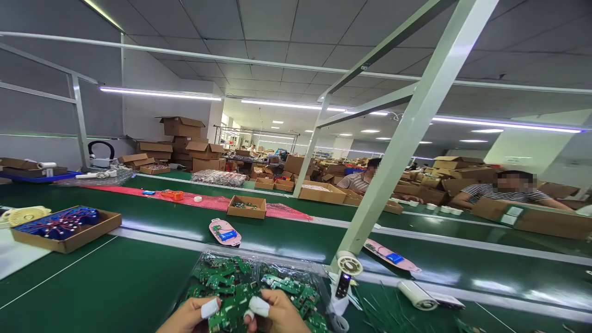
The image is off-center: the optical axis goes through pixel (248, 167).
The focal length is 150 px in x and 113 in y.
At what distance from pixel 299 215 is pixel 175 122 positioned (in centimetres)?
302.5

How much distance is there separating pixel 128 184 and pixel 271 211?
1.17 meters

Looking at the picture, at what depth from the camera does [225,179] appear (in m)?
1.34

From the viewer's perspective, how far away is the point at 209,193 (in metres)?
1.36

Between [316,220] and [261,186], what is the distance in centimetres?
62.9

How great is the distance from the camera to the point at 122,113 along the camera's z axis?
2.34 metres

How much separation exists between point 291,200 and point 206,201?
70.2 centimetres

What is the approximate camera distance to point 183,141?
118.62 inches

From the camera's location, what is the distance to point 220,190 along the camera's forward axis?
1335mm

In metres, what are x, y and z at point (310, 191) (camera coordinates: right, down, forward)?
(0.508, 0.265, 1.195)

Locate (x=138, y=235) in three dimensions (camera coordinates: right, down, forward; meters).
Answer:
(-0.436, 0.355, 0.577)

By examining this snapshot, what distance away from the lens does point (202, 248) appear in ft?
1.70

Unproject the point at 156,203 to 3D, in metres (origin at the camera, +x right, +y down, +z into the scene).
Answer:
(-0.598, 0.307, 0.946)

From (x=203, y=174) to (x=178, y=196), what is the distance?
51.8 centimetres

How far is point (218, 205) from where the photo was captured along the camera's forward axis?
917 mm

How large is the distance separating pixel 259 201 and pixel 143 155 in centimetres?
143.2

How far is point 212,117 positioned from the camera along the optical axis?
12.039 feet

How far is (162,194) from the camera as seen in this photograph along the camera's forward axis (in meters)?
0.98
